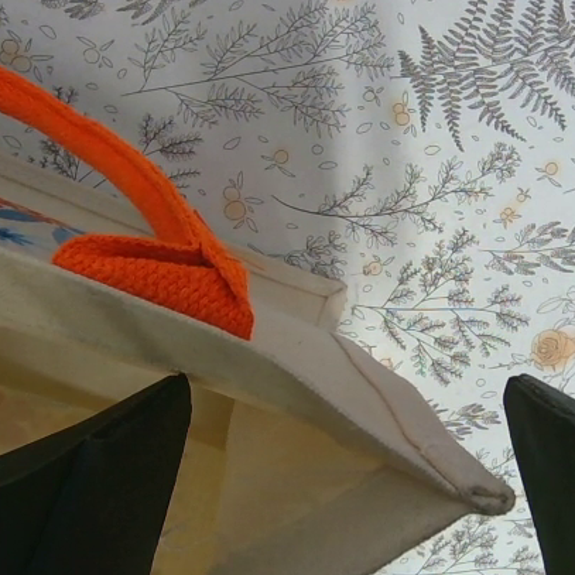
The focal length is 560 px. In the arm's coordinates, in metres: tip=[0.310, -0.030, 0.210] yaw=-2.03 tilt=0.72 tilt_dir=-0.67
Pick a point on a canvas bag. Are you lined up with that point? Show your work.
Canvas bag: pixel (356, 466)
Spot straight below the gripper: (348, 383)
Error right in the picture ~ 0.001 m
Error up in the picture ~ -0.021 m
Picture right, in the arm's axes = (cos(yaw), sin(yaw)) = (cos(-2.03), sin(-2.03)) = (-0.443, -0.896)
Picture up, in the arm's axes = (-sin(yaw), cos(yaw)) = (0.896, -0.443)
Move = error right * picture right + error up * picture up = 0.001 * (-0.443, -0.896) + (-0.021) * (0.896, -0.443) = (-0.019, 0.008) m
Target = tip + move = (0.310, -0.030) + (-0.019, 0.008) = (0.291, -0.022) m
Distance to move = sqrt((-0.019)**2 + 0.008**2) = 0.021 m
Lined up (within 0.02 m)? 0.021 >= 0.02, so no
